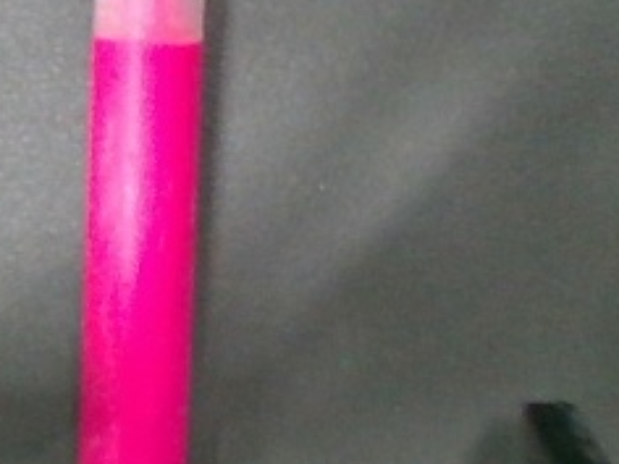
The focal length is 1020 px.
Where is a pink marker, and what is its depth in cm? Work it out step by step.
Position in the image: (140, 237)
Edge pixels: (86, 235), (196, 239)
Size in the image = sqrt((196 - 86)**2 + (239 - 235)**2) = 110 px
Physical size ~ 1.6 cm
Depth = focal length * physical size / size in the image = 1020 * 1.6 / 110 = 14.8 cm
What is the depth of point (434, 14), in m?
0.153
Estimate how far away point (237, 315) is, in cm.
15.8
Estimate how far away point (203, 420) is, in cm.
16.0
